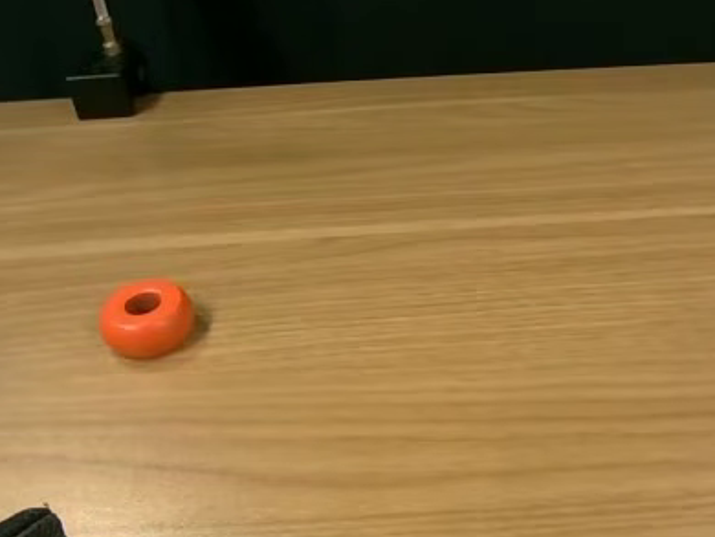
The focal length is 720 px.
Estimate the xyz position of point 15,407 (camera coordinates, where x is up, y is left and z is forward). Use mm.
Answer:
(-62, 152, 325)

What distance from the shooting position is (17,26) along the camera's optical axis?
2.386 feet

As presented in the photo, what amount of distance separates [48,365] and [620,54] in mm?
579

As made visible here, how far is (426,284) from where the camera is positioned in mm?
370

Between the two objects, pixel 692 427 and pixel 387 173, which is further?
pixel 387 173

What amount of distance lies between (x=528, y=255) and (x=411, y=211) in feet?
0.265

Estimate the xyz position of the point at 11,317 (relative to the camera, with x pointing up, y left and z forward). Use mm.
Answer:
(-26, 178, 380)

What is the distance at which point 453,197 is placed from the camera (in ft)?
1.445

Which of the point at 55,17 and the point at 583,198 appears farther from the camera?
the point at 55,17

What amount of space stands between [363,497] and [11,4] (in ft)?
2.157

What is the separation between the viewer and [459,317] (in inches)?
13.65

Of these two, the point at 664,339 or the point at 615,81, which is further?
the point at 615,81

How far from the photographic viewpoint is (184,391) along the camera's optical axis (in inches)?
12.73

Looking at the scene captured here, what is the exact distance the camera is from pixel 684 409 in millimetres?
286

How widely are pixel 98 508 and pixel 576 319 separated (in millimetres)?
224

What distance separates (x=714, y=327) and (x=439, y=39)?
1.478 ft

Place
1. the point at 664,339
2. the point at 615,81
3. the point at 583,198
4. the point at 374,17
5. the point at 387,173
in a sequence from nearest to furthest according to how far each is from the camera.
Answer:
the point at 664,339 → the point at 583,198 → the point at 387,173 → the point at 615,81 → the point at 374,17

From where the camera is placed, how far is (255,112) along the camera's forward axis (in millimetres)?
568

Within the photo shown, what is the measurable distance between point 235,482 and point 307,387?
0.055m

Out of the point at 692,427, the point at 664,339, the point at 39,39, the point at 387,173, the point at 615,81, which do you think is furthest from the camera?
the point at 39,39

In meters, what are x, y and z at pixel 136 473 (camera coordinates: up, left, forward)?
(-0.082, 0.088, 0.288)

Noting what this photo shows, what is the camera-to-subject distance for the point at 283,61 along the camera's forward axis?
2.355 feet

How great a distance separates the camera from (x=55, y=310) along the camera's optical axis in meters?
0.381
